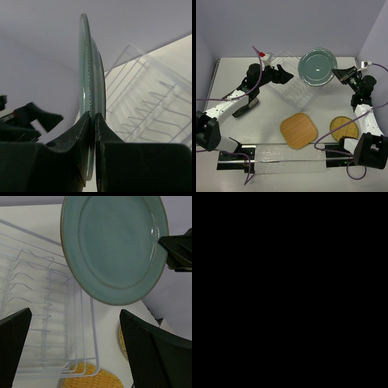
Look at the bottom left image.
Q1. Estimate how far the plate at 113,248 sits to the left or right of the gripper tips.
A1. right by 2.3 inches

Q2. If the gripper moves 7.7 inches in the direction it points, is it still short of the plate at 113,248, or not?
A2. no

